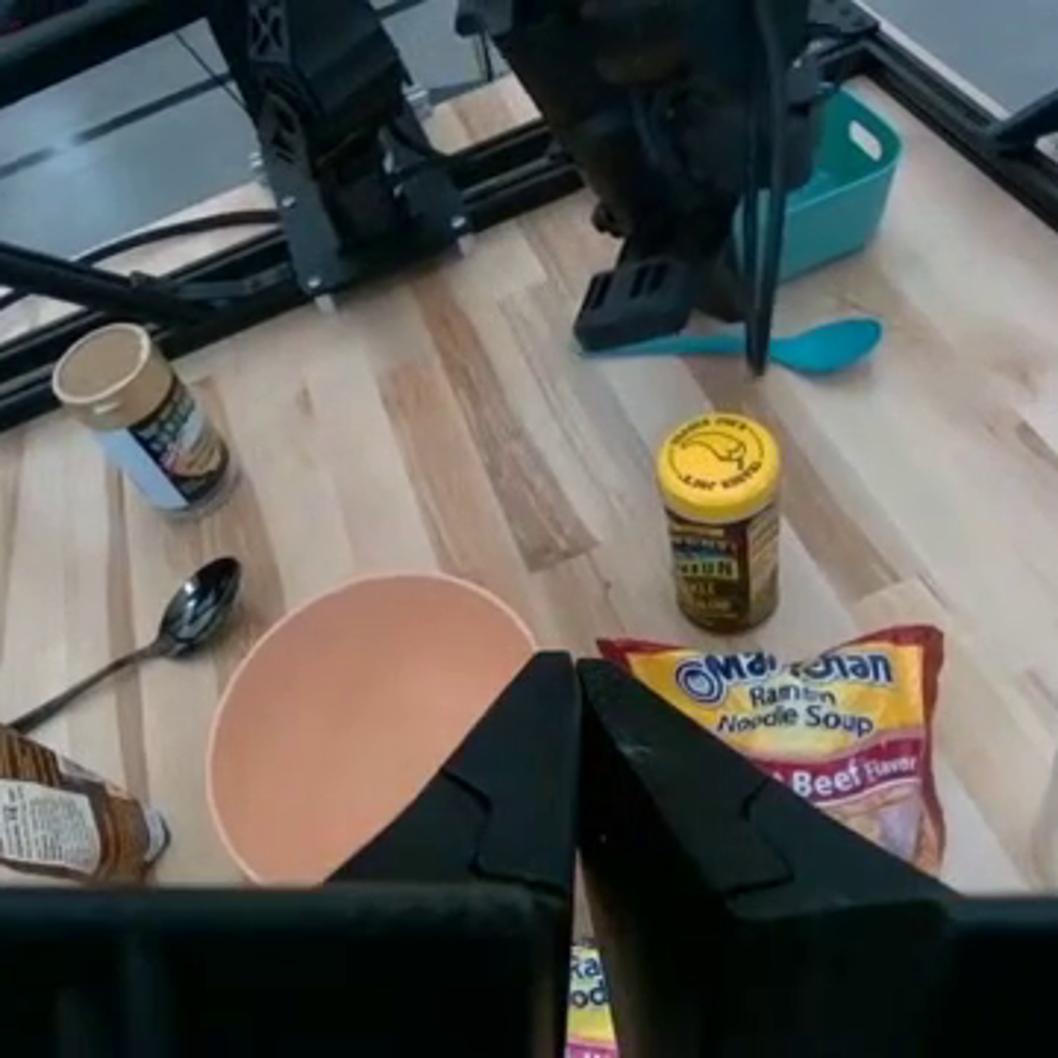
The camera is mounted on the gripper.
the yellow-lidded spice jar at pixel (718, 459) est. width (cm): 4.4
point-to-point distance the Maruchan ramen pack at pixel (824, 718)–the blue spoon at pixel (830, 348) (cm): 25.4
depth to the Maruchan ramen pack at pixel (824, 718) (cm): 36.1
more distant: the yellow-lidded spice jar at pixel (718, 459) or the blue spoon at pixel (830, 348): blue spoon
